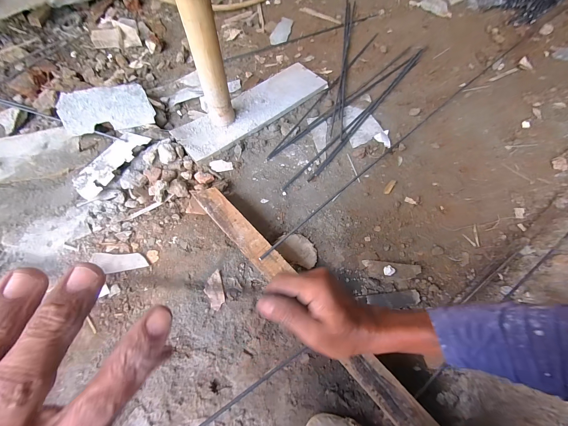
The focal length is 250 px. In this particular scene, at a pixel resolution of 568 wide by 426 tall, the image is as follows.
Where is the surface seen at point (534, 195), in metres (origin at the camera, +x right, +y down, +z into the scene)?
(0.718, -0.049, 0.718)

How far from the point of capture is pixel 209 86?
0.64m

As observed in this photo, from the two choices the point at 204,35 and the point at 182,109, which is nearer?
the point at 204,35

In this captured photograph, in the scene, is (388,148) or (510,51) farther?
(510,51)

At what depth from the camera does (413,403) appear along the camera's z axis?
438 millimetres

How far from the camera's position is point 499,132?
82.8 centimetres

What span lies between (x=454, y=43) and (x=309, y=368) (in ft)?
4.28

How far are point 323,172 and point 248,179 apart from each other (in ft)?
0.73

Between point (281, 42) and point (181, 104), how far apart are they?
0.47 m

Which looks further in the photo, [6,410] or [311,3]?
[311,3]

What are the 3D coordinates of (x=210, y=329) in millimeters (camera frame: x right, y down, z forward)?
(-156, 248, 532)

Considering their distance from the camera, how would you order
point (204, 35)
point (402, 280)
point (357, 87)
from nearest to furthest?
point (204, 35), point (402, 280), point (357, 87)

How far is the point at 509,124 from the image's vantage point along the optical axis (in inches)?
33.16

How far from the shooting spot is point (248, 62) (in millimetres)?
929

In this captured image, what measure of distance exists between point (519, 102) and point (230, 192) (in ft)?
3.43

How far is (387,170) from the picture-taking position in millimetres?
755

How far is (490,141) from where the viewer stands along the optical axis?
810mm

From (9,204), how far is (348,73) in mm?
1086

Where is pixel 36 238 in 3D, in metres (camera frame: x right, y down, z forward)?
(-0.586, 0.061, 0.593)

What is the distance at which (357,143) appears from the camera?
0.79m

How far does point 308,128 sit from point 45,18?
3.516 ft

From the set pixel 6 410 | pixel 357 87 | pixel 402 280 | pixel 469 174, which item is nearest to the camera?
pixel 6 410

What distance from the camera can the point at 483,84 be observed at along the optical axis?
36.48 inches
